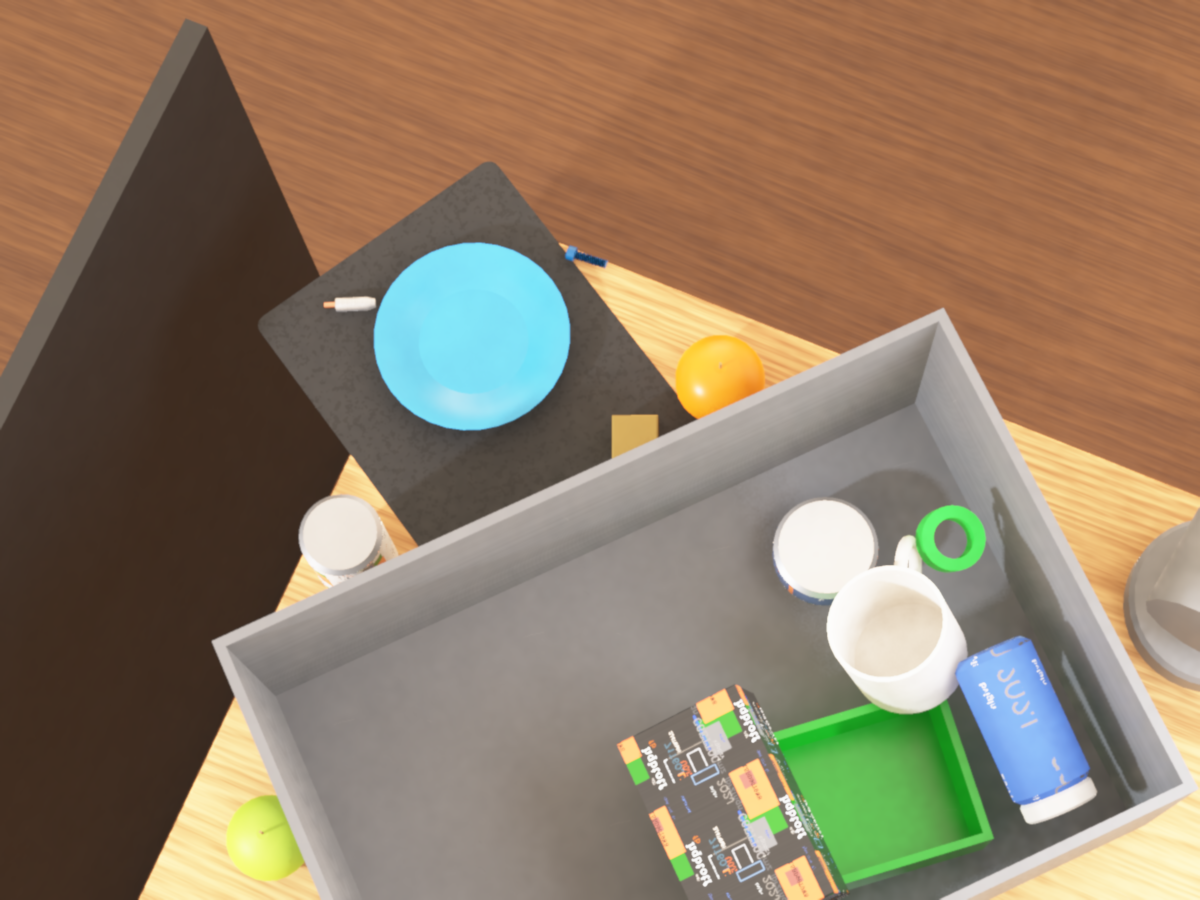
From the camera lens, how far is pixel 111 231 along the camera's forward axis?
1.972 m

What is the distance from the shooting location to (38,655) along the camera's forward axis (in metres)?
2.203

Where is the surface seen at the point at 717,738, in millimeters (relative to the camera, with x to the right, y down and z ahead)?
(89, 217, 1842)

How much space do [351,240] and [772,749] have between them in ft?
4.550

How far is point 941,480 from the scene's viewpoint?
203.0 centimetres

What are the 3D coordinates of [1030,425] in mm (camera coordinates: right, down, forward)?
(524, -30, 2976)

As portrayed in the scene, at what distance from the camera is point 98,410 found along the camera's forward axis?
2.104m

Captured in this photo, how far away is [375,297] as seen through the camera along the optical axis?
2097 mm

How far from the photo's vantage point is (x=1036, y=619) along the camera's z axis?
77.36 inches

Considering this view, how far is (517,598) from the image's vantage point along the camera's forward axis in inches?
79.47

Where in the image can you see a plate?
[472, 336]

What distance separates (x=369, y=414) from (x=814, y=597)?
1.339 ft

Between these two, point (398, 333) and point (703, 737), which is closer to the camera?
point (703, 737)

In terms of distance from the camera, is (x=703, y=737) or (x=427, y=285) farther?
(x=427, y=285)

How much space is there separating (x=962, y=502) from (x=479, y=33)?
1341 millimetres

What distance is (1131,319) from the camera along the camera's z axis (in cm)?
300.6

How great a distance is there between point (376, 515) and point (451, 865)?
11.44 inches

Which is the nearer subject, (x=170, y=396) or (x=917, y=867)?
(x=917, y=867)
